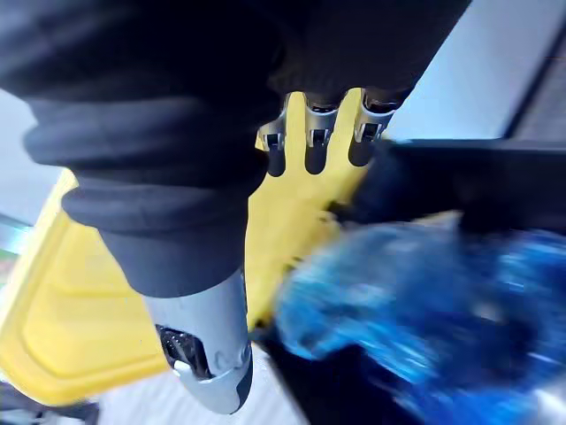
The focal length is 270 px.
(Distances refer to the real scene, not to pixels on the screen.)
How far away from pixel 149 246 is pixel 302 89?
5.8cm

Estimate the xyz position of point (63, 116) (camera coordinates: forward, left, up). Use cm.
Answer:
(5.1, 4.1, 2.0)

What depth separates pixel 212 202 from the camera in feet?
0.194

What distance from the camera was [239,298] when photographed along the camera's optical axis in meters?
0.083

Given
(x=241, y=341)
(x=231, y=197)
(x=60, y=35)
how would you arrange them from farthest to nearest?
(x=241, y=341), (x=231, y=197), (x=60, y=35)

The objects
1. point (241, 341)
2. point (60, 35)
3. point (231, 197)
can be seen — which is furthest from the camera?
point (241, 341)

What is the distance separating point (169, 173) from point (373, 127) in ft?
0.380

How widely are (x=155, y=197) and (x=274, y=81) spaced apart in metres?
0.038

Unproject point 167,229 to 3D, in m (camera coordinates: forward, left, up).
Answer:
(0.060, 0.024, -0.002)

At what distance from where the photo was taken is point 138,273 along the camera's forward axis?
72 mm

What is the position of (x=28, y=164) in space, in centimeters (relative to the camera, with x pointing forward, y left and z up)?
(20.5, 19.0, 4.4)

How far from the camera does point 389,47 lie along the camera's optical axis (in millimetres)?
68

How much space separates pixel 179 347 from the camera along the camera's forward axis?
0.264 feet

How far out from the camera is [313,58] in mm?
66

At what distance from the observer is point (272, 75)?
0.062 meters

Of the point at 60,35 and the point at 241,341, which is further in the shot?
the point at 241,341

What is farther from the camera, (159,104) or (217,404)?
(217,404)

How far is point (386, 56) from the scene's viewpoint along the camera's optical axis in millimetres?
71

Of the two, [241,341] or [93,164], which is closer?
[93,164]

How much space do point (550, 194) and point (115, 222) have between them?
23.8 centimetres

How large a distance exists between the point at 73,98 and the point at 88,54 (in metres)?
0.010

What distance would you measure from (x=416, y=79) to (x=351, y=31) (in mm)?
40

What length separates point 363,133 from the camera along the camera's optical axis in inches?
5.58
